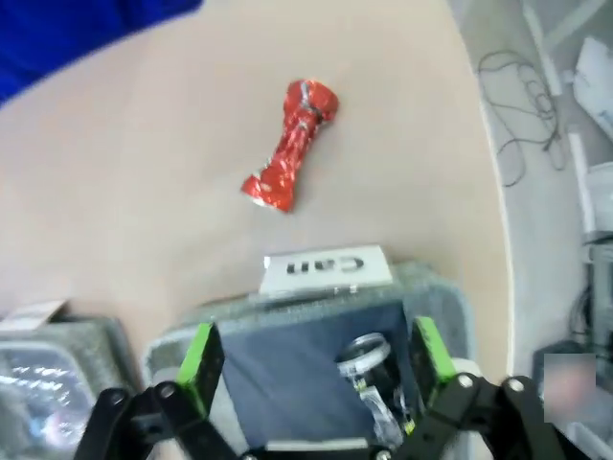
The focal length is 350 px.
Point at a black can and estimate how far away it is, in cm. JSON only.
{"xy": [369, 369], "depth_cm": 28.9}
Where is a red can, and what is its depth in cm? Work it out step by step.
Position in the image: (290, 159)
Edge pixels: (263, 205), (320, 82)
Apparent size = sqrt((320 - 263)**2 + (205 - 82)**2) = 136 px
True size ~ 12.1 cm
Distance = focal length * true size / apparent size = 350 * 12.1 / 136 = 31.1 cm
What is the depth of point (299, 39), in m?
0.34
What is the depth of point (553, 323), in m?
1.17
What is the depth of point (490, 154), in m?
0.33
